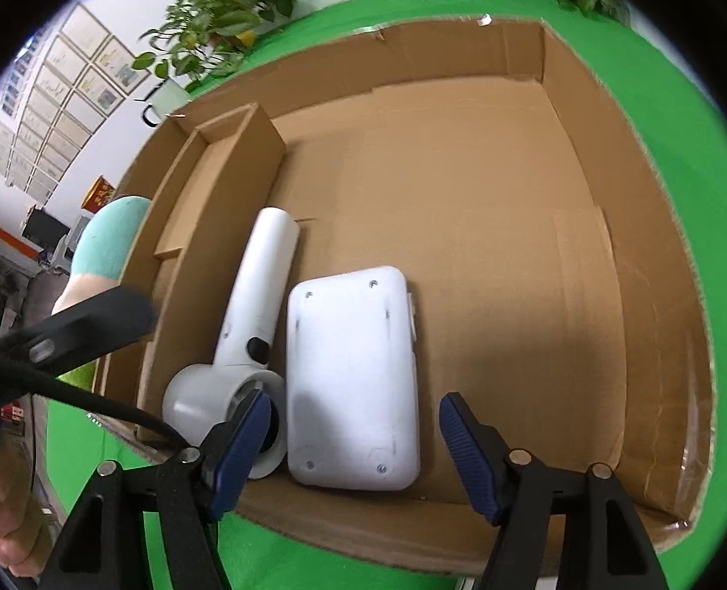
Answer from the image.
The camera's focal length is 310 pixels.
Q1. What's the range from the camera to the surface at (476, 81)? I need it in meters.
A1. approx. 0.235 meters

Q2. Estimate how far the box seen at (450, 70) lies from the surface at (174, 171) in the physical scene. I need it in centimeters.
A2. approx. 28.2 centimeters

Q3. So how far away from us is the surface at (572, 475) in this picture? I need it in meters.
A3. approx. 0.062 meters

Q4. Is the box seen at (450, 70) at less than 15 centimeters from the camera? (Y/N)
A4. N

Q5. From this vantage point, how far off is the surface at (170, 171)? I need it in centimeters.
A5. approx. 20.8 centimeters

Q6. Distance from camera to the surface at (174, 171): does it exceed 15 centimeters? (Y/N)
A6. Y

